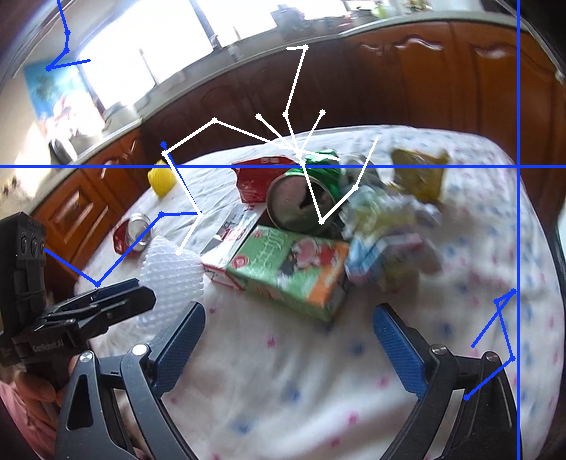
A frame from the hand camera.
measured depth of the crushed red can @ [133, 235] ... 295 millimeters
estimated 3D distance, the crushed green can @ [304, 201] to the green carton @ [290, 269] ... 51 millimeters
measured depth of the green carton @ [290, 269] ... 142 millimeters
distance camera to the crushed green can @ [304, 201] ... 157 millimeters
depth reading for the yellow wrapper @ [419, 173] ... 156 millimeters
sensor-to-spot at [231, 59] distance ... 1201 millimeters
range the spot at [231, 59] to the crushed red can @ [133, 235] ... 1690 millimeters
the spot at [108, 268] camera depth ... 331 millimeters
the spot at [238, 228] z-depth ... 198 millimeters
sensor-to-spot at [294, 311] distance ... 152 millimeters
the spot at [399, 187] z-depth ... 175 millimeters
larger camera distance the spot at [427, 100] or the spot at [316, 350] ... the spot at [427, 100]
